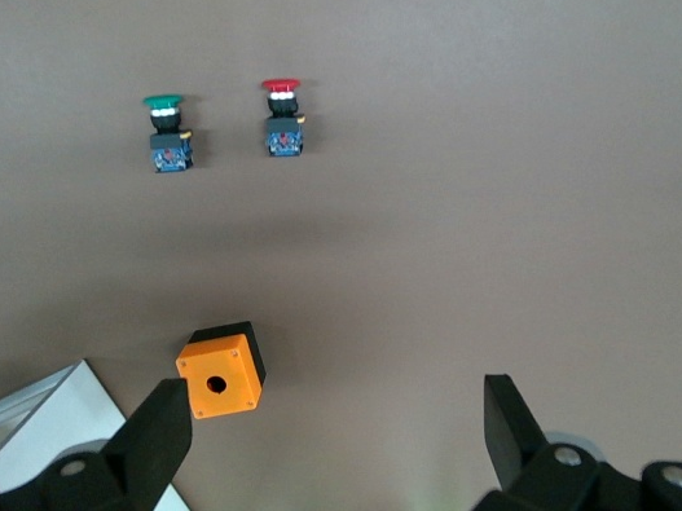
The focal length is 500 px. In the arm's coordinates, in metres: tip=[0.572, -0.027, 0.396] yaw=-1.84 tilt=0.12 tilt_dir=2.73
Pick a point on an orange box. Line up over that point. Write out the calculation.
Orange box: pixel (219, 362)
Spot straight below the gripper: (363, 171)
Error right in the picture: about -0.158 m
Error up in the picture: about -0.199 m
Picture right, in the arm's axes = (cos(yaw), sin(yaw)) = (cos(-1.84), sin(-1.84)) = (-0.266, -0.964)
Picture up, in the arm's axes = (-sin(yaw), cos(yaw)) = (0.964, -0.266)
Move = error right * picture right + error up * picture up = -0.158 * (-0.266, -0.964) + (-0.199) * (0.964, -0.266) = (-0.150, 0.205) m
New position = tip + move = (0.572, -0.027) + (-0.150, 0.205) = (0.422, 0.178) m
Distance to move = sqrt((-0.150)^2 + 0.205^2) = 0.254 m
Lined up before the move (within 0.02 m)? 0.254 >= 0.02, so no
